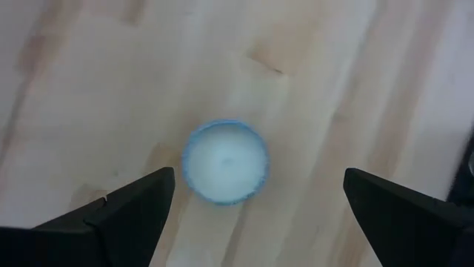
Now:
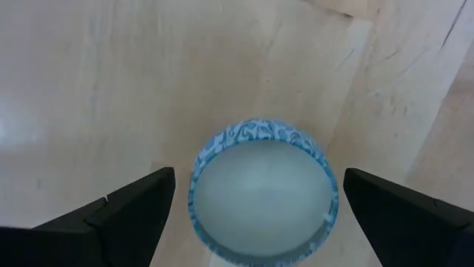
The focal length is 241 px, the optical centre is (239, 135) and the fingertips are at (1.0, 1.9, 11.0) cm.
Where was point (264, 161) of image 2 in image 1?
[230, 137]
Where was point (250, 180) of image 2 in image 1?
[221, 149]
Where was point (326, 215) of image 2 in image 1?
[261, 172]
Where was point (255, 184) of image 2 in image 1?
[224, 151]
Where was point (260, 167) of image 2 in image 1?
[226, 141]
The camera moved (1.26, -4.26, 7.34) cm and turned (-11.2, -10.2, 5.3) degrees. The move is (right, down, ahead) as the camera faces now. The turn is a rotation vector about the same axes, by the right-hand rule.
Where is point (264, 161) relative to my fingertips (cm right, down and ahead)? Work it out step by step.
In image 1: (230, 137)
Lens distortion: small
Corrected for the turn = (230, 137) rotated by (11.2, 10.2, -5.3) degrees = (271, 88)
Disparity in y = 88 - 161 = -73 px
Pixels from centre = 88 - 135 = -47 px
Depth = (focal length * move down - pixels from centre * move ahead) / disparity = (241 * (-4.26) - (-47) * 7.34) / (-73) = (-1026.66 - (-344.98)) / (-73) = -681.68 / (-73) = 9.3 cm
Right of the camera = (x - centre x) * depth / focal length = (264 - 239) * 9.3 / 241 = 1.0 cm
Down from the camera = (y - centre y) * depth / focal length = (161 - 135) * 9.3 / 241 = 1.0 cm
Offset = (right, down, depth) - fingertips = (1.0, 1.0, 9.3) - (1.0, 1.9, 11.0) = (0.0, -0.9, -1.7) cm
Is that point where the fingertips would close? maybe
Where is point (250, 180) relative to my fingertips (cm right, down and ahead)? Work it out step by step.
In image 1: (221, 149)
Lens distortion: small
Corrected for the turn = (221, 149) rotated by (11.2, 10.2, -5.3) degrees = (263, 101)
Disparity in y = 101 - 180 = -79 px
Pixels from centre = 101 - 135 = -34 px
Depth = (focal length * move down - pixels from centre * move ahead) / disparity = (241 * (-4.26) - (-34) * 7.34) / (-79) = (-1026.66 - (-249.56)) / (-79) = -777.1 / (-79) = 9.8 cm
Right of the camera = (x - centre x) * depth / focal length = (250 - 239) * 9.8 / 241 = 0.4 cm
Down from the camera = (y - centre y) * depth / focal length = (180 - 135) * 9.8 / 241 = 1.8 cm
Offset = (right, down, depth) - fingertips = (0.4, 1.8, 9.8) - (1.0, 1.9, 11.0) = (-0.6, -0.1, -1.2) cm
Is that point where the fingertips would close? yes
